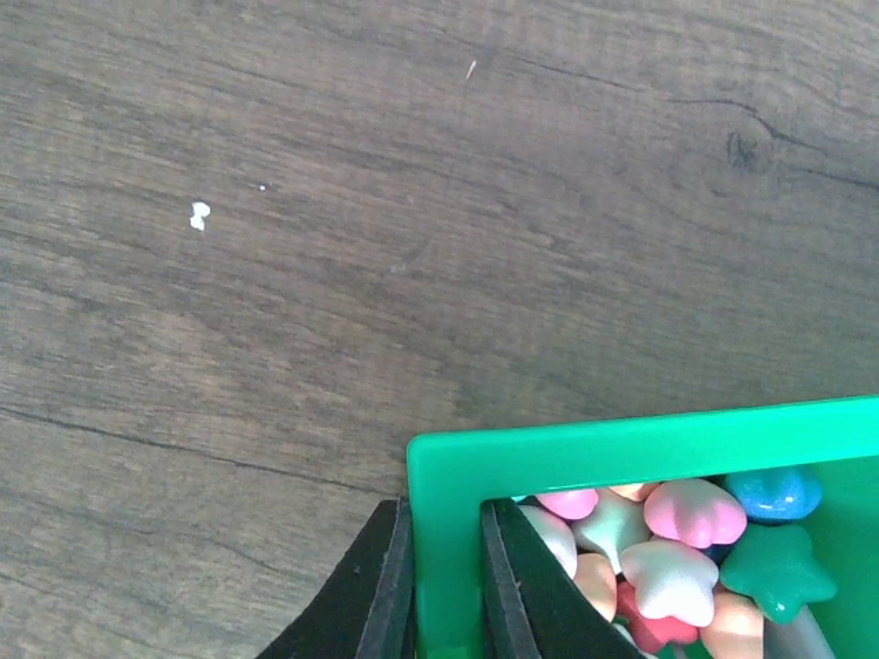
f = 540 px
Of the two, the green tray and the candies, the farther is the candies.
